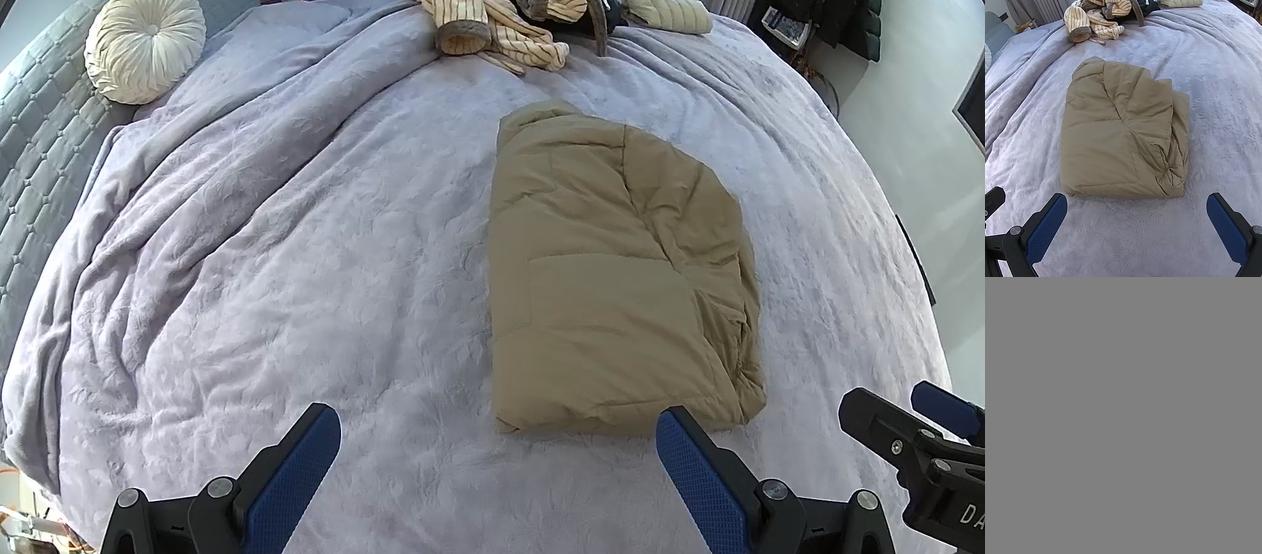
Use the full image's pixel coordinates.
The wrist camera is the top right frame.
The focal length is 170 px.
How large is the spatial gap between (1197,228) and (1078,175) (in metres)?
0.248

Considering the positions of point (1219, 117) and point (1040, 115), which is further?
point (1040, 115)

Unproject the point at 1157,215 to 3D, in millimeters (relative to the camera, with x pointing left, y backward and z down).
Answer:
(-64, -291, 148)

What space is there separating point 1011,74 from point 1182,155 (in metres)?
0.970

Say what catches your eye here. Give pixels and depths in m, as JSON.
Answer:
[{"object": "folded tan jacket", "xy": [1122, 130], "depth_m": 0.299}]

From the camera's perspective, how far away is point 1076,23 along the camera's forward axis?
0.673 metres

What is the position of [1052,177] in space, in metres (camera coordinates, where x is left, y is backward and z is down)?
(0.190, -0.406, 0.101)

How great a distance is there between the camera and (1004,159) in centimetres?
47.4

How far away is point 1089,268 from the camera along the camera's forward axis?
0.257 meters

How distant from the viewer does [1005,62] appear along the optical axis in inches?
31.46

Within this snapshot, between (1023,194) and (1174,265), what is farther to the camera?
(1023,194)

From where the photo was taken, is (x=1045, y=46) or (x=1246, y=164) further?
(x=1045, y=46)

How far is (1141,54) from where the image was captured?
0.554 metres

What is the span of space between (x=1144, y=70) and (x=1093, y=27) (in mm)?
605

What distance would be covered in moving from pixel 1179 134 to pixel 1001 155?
589 mm

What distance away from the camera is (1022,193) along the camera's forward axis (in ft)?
1.345

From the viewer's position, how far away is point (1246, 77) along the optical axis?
41.1 cm

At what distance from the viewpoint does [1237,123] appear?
346mm
